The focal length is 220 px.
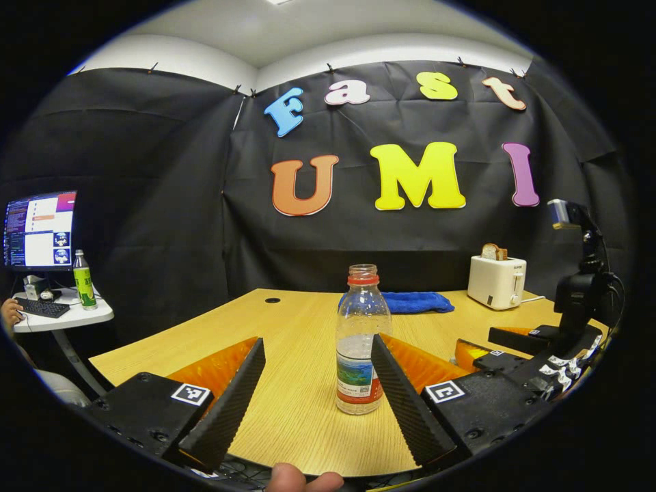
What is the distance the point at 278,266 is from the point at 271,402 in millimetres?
654

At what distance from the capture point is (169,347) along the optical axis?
0.299 metres

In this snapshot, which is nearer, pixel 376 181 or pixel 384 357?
pixel 384 357

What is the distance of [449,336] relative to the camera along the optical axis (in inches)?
14.11

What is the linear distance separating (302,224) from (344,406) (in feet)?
2.280

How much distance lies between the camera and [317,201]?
79.0 centimetres

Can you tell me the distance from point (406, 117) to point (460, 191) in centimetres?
39.5

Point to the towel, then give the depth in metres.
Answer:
(421, 302), 0.543 metres

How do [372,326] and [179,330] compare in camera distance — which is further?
[179,330]

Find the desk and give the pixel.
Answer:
(295, 417)

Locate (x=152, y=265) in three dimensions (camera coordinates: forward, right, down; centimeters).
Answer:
(59.9, -63.4, 7.6)

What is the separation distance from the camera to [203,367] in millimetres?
88

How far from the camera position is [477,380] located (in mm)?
61

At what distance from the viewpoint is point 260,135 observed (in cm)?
87.3

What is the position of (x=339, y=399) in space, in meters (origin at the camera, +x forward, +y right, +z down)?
(0.190, 0.015, 0.197)

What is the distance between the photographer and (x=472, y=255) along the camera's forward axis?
648mm

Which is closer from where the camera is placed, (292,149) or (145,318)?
(145,318)

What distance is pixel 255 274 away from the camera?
87.2cm

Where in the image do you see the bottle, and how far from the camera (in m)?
[361,340], 0.175 m

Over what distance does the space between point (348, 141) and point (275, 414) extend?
2.955 feet
